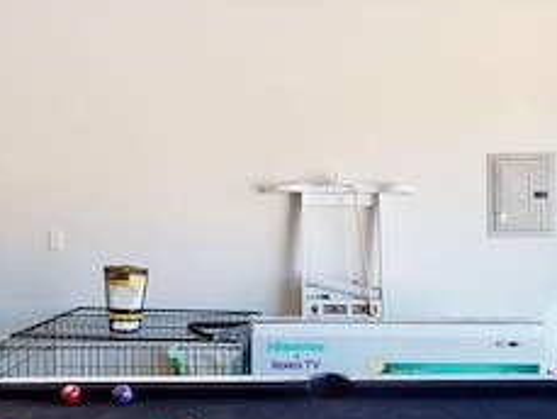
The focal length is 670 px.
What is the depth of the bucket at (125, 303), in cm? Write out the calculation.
Opposite edges: (125, 265), (125, 333)
True size ≈ 33.1 cm
Size in pixels = 333 - 265 = 68 px
Distance from the camera = focal length × true size / size in pixels = 670 × 33.1 / 68 = 326.1 cm
